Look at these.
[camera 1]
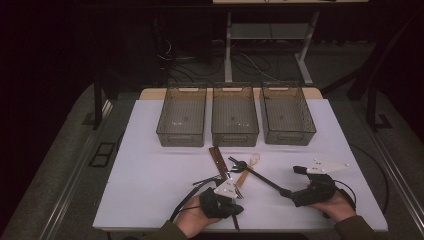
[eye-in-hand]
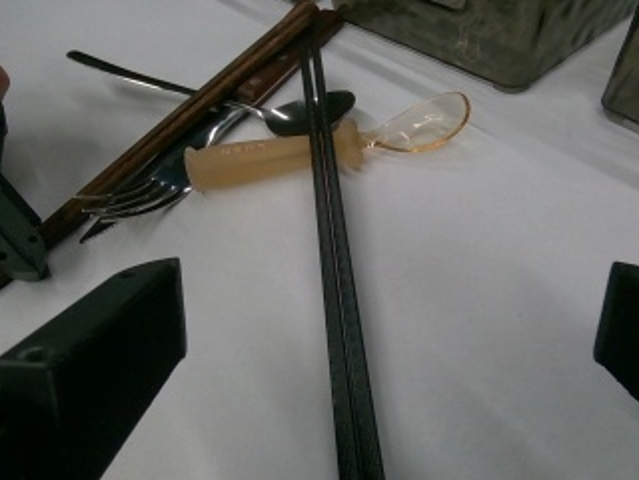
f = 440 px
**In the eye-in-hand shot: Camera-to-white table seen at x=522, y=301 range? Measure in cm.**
roughly 14.2 cm

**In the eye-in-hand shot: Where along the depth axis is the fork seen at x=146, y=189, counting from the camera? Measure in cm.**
roughly 20.8 cm

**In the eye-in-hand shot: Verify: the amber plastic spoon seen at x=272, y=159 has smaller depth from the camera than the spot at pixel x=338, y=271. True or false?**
false

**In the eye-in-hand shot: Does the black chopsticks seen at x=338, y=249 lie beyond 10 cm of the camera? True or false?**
true

